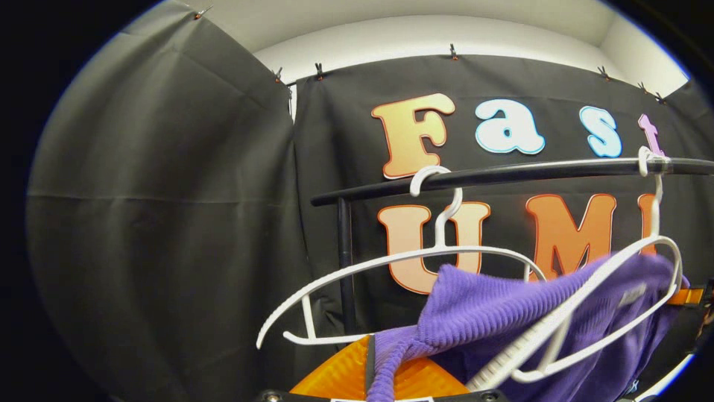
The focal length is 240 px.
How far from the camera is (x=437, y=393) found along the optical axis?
6.1 cm

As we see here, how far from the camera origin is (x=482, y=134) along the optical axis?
0.669 meters

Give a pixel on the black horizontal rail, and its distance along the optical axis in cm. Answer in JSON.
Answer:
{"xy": [515, 173], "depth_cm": 18.8}

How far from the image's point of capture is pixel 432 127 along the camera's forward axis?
0.734 metres

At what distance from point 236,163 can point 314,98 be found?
0.543 m

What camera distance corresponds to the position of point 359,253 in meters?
0.804

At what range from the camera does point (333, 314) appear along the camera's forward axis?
778 millimetres

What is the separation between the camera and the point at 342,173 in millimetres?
856

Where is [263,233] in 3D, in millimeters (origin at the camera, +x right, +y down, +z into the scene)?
(-277, 101, 659)

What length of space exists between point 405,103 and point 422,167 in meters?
0.290

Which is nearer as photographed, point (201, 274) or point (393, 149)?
point (201, 274)

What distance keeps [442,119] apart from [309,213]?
60.2 cm

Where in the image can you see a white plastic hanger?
[604, 302]

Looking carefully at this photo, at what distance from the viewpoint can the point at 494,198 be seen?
623 mm

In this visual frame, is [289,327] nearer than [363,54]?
Yes

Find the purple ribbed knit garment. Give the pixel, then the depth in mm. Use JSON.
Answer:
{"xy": [500, 310], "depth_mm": 99}

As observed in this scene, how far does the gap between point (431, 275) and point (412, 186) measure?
0.517 meters

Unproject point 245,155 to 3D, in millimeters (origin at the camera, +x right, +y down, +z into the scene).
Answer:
(-328, -157, 637)

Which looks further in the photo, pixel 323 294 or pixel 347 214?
pixel 323 294

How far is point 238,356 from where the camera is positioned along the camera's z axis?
41.0 centimetres
